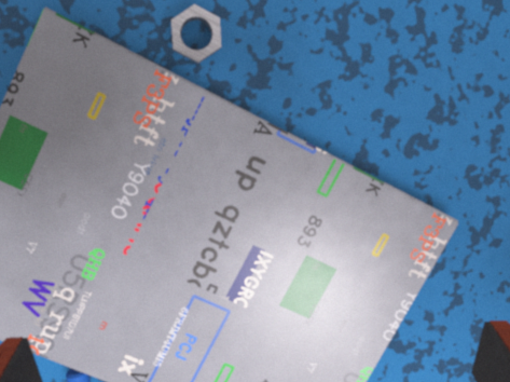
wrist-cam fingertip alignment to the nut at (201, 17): 1.9 cm to the left, then 6.5 cm up
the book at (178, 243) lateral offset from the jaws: 2.9 cm to the left
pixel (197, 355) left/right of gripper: left
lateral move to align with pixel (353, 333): 5.0 cm to the right
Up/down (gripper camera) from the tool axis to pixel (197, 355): down
